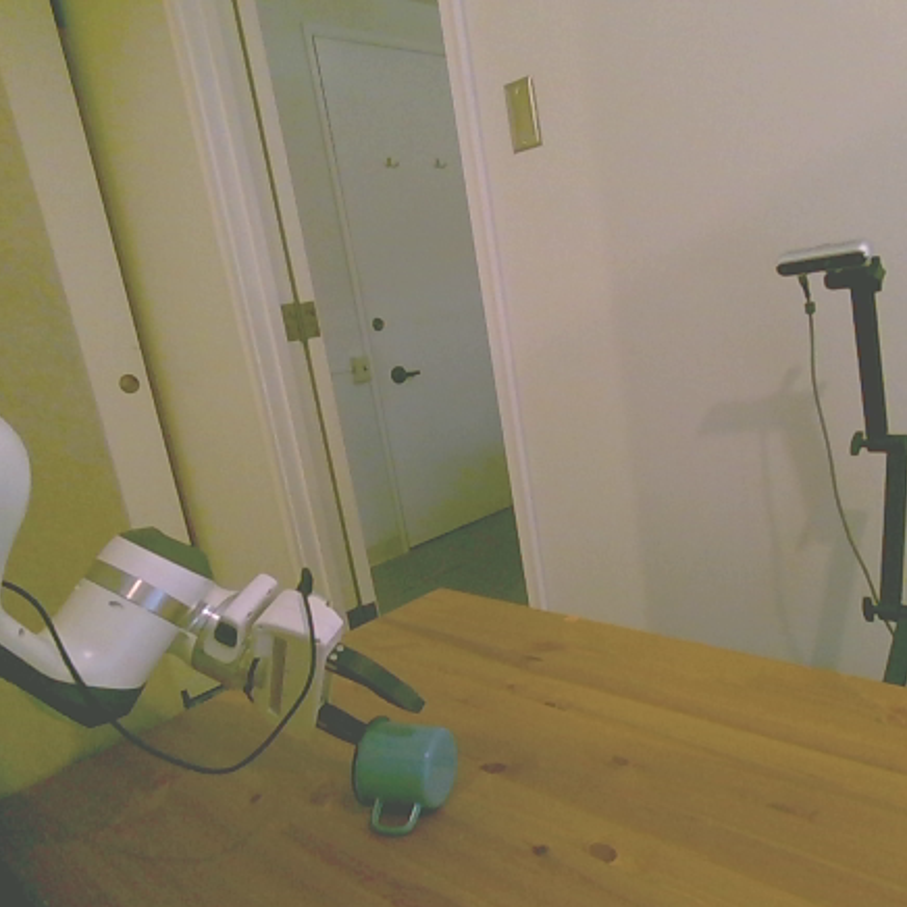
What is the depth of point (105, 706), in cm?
70.0
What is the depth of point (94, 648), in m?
0.70
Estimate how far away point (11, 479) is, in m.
0.56
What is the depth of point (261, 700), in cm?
85.9
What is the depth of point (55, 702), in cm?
67.5
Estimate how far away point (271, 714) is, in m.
0.87
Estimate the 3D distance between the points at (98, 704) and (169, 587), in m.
0.11
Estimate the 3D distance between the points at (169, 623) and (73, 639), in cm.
7.5
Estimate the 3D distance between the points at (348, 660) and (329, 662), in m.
0.02
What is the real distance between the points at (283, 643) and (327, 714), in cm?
11.5
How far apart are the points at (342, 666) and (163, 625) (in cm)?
16.2
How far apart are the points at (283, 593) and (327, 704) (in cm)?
14.9
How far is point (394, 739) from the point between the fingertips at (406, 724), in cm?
4.1
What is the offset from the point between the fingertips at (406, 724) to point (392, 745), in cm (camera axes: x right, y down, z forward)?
-1.9, 2.8, 2.3
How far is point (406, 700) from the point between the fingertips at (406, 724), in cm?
4.9
